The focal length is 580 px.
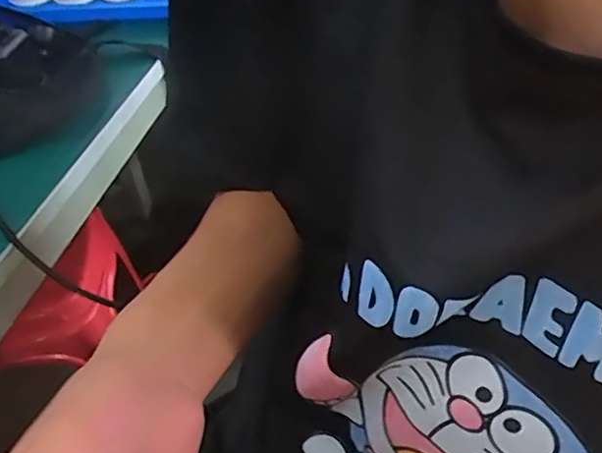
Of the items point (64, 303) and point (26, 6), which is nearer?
point (26, 6)

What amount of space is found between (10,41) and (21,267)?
24.2 centimetres

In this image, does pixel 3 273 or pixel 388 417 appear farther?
pixel 3 273

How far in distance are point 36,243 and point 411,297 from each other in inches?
14.60

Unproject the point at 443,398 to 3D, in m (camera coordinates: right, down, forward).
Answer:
(0.065, 0.079, 0.266)

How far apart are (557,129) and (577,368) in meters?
0.094

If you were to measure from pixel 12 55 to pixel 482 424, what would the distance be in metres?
0.539

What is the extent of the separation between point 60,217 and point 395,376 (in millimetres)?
346

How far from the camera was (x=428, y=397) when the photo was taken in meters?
0.272

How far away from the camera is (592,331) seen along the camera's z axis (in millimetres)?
203

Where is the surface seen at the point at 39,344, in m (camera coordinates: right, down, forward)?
(-0.358, 0.161, 0.800)

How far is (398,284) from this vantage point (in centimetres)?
21.8

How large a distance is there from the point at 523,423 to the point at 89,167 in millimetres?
434

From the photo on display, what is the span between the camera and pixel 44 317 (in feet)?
2.579

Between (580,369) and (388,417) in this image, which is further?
(388,417)

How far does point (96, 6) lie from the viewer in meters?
0.715

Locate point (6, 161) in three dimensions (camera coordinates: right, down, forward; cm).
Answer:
(-28.2, -6.2, 55.3)

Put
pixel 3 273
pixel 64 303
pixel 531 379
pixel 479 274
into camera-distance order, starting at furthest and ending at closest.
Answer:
pixel 64 303
pixel 3 273
pixel 531 379
pixel 479 274

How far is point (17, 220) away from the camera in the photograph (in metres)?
0.637

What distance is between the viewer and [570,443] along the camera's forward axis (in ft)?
0.749

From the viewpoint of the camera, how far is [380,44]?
7.56 inches

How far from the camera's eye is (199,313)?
0.908 ft

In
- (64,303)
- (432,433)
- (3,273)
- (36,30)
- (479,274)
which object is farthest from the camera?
(64,303)
